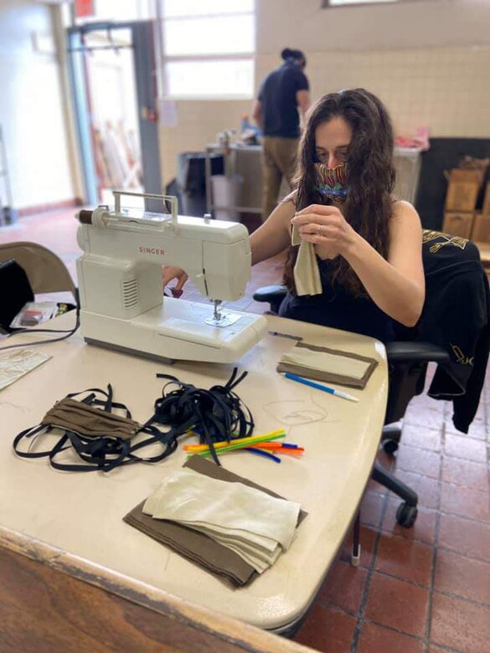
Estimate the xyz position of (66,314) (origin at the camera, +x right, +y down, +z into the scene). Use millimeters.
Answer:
(-497, -34, 1373)

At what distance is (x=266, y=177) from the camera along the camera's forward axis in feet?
15.0

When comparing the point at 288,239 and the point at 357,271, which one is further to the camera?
the point at 288,239

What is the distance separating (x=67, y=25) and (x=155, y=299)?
644cm

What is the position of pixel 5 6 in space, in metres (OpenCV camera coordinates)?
(-2.67, -3.58, 5.50)

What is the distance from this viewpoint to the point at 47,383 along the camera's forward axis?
102 centimetres

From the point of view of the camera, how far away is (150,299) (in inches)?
47.4

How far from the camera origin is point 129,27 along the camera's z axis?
577 centimetres

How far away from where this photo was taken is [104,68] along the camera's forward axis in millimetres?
7250

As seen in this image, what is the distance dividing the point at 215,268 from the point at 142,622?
71 centimetres

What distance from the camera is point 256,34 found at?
5.09 metres

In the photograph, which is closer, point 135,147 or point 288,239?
point 288,239

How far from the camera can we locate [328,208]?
3.43 feet

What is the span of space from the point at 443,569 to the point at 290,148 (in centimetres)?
373

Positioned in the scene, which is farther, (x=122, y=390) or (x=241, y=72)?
(x=241, y=72)

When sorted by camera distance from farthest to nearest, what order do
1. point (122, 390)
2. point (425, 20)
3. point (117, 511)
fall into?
1. point (425, 20)
2. point (122, 390)
3. point (117, 511)

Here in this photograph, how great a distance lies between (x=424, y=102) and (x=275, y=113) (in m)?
1.48

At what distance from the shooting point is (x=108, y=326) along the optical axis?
116cm

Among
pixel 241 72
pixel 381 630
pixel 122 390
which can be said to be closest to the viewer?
pixel 122 390

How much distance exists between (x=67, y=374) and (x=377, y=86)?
472 centimetres

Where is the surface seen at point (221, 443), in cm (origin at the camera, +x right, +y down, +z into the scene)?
(-4, 20, 82)

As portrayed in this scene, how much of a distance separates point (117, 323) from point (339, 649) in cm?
98

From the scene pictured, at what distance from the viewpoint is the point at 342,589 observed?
139cm
